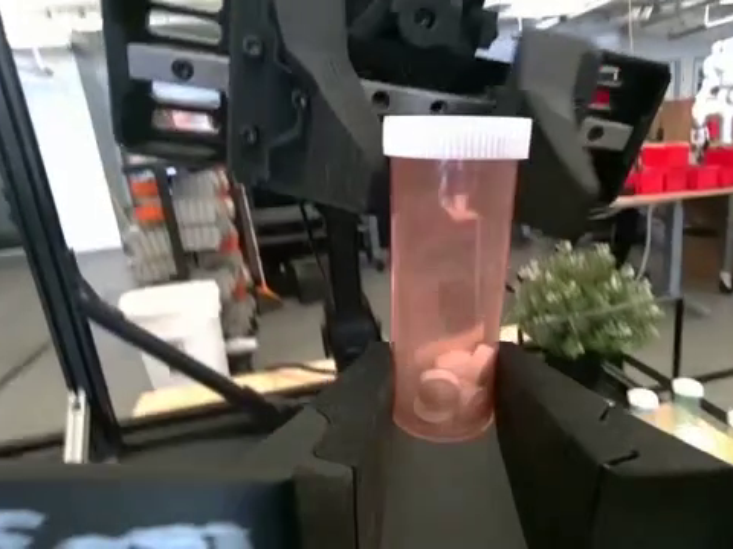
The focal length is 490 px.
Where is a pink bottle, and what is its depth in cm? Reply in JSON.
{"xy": [455, 154], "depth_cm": 8.2}
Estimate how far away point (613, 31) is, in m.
4.75
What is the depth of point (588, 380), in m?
0.68
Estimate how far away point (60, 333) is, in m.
0.62
